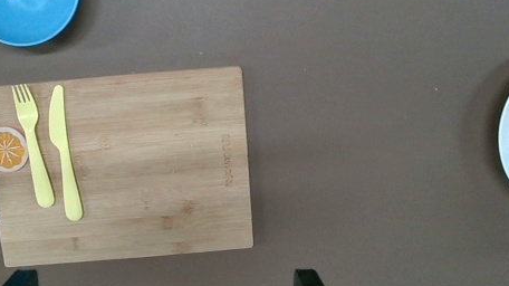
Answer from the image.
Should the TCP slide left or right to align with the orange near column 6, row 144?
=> left
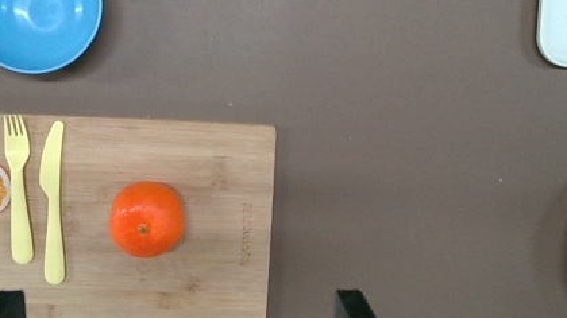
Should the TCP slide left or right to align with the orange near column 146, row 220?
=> left
